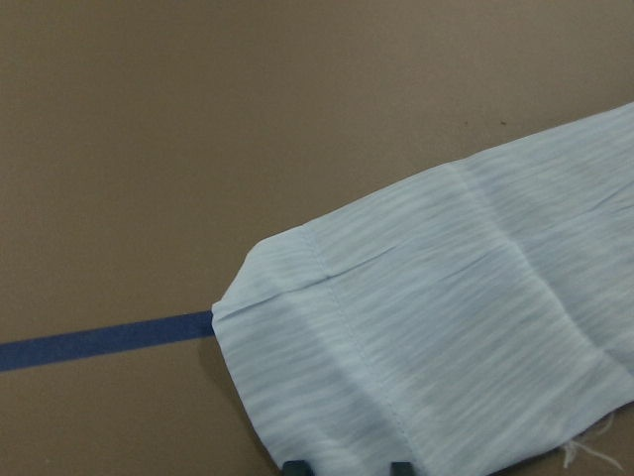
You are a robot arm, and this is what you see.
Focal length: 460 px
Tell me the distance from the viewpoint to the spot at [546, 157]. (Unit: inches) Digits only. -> 9.1
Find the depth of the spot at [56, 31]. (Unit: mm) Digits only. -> 229
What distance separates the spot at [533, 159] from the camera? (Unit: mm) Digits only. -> 230
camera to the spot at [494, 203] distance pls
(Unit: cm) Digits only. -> 21.6
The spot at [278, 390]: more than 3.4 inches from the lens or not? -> yes
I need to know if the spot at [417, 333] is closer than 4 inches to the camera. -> no
